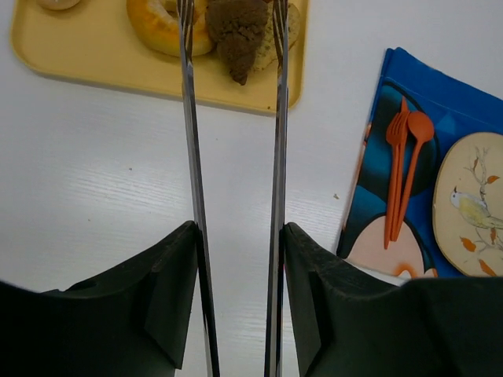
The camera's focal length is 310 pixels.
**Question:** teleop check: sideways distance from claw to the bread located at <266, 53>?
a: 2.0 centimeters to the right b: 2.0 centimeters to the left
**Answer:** a

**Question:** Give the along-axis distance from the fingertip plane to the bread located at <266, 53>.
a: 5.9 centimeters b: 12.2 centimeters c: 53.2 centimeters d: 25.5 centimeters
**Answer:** d

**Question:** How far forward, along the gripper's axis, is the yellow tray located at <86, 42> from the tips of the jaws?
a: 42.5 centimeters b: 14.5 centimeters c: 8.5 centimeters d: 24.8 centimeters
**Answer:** d

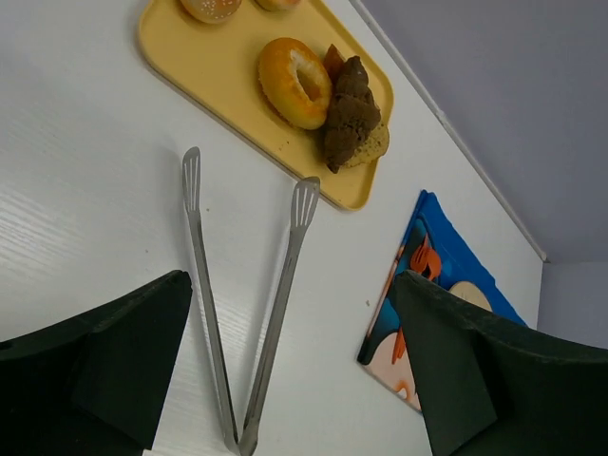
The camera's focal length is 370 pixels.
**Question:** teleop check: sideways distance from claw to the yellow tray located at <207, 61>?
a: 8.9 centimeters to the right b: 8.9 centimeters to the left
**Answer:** b

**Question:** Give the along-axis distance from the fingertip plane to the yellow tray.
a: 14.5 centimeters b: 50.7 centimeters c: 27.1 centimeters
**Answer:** c

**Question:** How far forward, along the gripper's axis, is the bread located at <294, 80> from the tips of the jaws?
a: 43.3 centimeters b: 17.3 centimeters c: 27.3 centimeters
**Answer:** c

